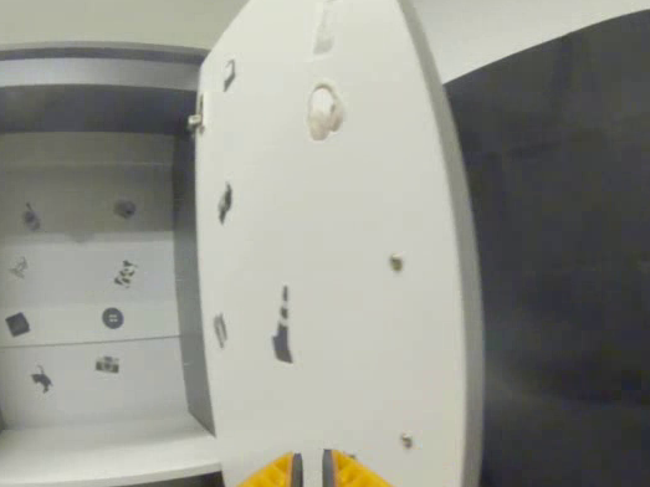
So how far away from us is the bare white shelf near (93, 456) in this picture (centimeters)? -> ~40.1 cm
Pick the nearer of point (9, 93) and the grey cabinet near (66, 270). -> point (9, 93)
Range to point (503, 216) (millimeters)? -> ~1024 mm
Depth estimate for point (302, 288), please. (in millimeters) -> ~257 mm
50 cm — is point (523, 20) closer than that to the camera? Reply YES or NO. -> NO
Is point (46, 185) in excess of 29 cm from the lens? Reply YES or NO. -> YES
